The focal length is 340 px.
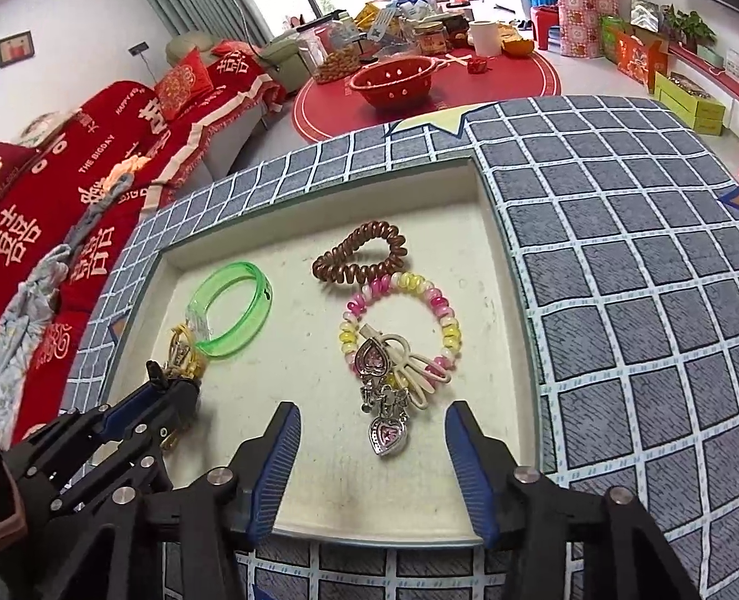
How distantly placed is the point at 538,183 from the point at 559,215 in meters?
0.036

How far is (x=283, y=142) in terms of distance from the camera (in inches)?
68.23

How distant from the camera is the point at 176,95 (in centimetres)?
155.1

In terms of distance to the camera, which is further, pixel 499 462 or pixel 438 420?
pixel 438 420

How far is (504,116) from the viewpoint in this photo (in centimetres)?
28.2

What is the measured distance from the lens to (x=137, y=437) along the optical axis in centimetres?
12.5

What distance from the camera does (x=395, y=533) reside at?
12.7 cm

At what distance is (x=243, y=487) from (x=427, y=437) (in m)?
0.099

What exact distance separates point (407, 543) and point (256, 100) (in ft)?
6.952

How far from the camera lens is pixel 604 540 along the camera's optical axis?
0.163 ft

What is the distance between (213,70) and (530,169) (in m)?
2.129

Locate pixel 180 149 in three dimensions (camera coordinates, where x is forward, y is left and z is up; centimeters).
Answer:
(114.5, 76.8, 63.1)

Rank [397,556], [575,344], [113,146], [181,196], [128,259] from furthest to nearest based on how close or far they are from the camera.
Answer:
[113,146] → [181,196] → [128,259] → [575,344] → [397,556]

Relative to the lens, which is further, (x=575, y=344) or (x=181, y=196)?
(x=181, y=196)

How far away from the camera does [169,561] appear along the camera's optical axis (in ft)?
0.472

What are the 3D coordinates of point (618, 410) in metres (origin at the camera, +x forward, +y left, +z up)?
(0.122, -0.117, -0.049)

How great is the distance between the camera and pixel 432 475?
13.8 cm

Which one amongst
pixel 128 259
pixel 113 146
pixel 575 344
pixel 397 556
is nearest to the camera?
pixel 397 556

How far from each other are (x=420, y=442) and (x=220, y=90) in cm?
203.7

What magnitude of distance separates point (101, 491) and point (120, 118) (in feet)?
7.131

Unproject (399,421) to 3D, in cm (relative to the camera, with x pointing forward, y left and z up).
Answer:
(15.0, -1.4, -5.6)

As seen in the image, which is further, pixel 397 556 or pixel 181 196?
pixel 181 196

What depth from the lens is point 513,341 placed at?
0.509 feet
